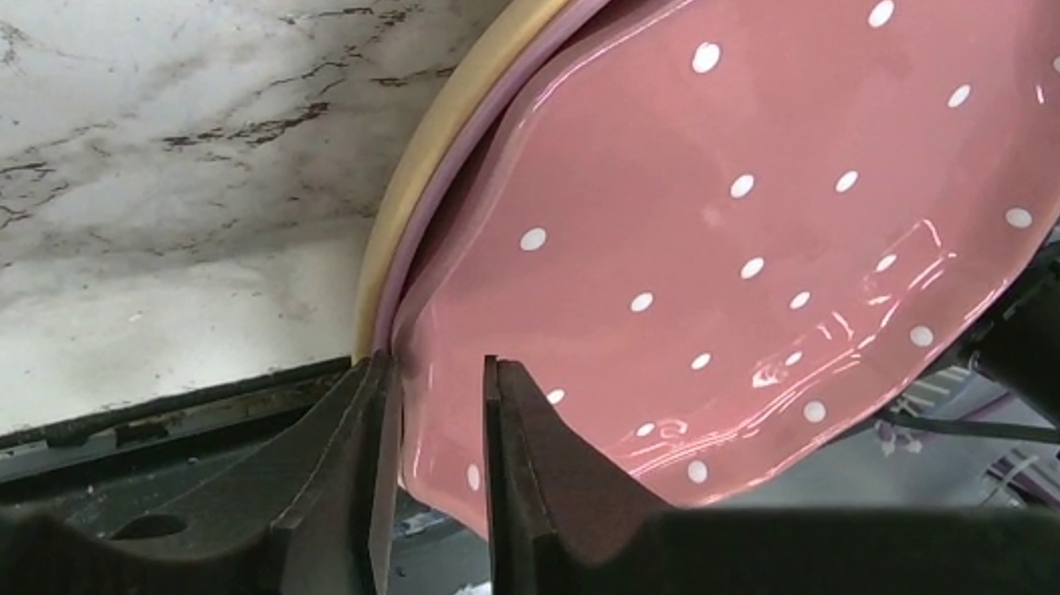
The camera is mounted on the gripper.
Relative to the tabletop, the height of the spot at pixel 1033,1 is 0.036 meters.
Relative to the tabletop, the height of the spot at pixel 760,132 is 0.030 meters.
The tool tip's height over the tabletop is 0.044 meters.
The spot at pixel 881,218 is 0.035 meters above the tabletop.
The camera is 0.131 meters above the tabletop.
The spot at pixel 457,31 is 0.000 meters above the tabletop.
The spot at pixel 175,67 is 0.000 meters above the tabletop.
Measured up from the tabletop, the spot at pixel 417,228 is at 0.030 meters.
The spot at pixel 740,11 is 0.029 meters above the tabletop.
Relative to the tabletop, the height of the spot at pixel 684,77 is 0.028 meters.
